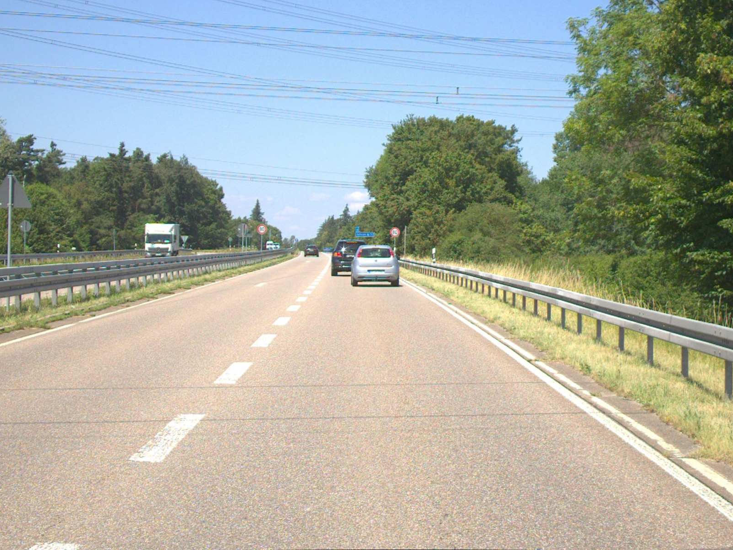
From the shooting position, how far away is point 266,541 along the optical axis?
26.3 feet

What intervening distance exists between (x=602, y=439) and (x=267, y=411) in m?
3.38

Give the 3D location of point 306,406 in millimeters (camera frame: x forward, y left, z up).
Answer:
(14617, 562, -1216)

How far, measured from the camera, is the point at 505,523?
8554mm

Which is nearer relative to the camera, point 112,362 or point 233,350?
point 112,362

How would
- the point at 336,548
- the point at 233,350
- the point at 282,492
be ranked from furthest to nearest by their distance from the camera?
the point at 233,350
the point at 282,492
the point at 336,548

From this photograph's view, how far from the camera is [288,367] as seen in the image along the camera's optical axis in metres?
19.0

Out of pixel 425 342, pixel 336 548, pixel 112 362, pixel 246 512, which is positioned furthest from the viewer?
pixel 425 342

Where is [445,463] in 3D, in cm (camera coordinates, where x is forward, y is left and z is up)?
(1082, -55, -129)

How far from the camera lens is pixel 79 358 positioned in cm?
2025

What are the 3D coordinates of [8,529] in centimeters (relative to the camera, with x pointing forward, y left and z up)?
(841, 191, -135)

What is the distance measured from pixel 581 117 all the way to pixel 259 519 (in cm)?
2927

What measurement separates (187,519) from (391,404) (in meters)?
6.23

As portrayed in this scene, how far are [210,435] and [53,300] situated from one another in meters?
22.4

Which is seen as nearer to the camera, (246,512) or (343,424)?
(246,512)

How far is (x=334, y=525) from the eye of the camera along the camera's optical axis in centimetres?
845

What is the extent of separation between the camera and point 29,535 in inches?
321

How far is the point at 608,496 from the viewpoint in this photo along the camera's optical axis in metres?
9.45

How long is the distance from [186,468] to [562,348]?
12187mm

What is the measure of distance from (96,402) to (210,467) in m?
4.42

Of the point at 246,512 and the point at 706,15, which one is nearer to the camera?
the point at 246,512

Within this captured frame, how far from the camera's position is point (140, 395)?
1560cm

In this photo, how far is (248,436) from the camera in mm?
12367
